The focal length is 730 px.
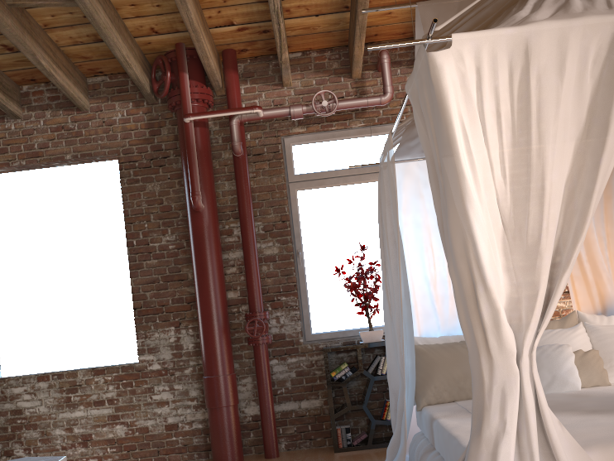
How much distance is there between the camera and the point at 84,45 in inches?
229

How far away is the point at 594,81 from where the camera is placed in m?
2.77

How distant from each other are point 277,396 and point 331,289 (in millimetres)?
1019

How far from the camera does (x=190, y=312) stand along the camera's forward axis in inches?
244

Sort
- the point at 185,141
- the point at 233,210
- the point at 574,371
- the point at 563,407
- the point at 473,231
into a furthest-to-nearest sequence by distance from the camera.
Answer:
the point at 233,210 > the point at 185,141 > the point at 574,371 > the point at 563,407 > the point at 473,231

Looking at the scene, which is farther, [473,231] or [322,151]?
[322,151]

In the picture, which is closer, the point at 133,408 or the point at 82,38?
the point at 82,38

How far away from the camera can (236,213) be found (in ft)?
20.6

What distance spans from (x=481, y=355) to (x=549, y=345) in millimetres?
2004

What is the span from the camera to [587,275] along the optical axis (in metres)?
4.86

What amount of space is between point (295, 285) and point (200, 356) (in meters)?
1.00

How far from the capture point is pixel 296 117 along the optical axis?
5954mm

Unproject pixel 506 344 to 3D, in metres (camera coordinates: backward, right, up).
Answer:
(-2.61, 0.72, -0.41)

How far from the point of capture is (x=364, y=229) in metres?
6.32

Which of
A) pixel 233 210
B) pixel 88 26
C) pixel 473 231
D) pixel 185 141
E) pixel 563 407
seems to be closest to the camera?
pixel 473 231

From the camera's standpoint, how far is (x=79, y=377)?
20.2 feet

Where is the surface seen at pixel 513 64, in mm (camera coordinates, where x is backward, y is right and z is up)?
(-2752, 757, 605)

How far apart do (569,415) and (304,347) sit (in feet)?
9.72

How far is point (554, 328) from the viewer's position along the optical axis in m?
4.77

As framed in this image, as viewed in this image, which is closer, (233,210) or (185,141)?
(185,141)

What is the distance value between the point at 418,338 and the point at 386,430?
1.53 meters

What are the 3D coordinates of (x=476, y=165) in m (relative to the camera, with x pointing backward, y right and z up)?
(-2.69, 0.61, 0.23)

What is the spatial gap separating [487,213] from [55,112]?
4.77 metres
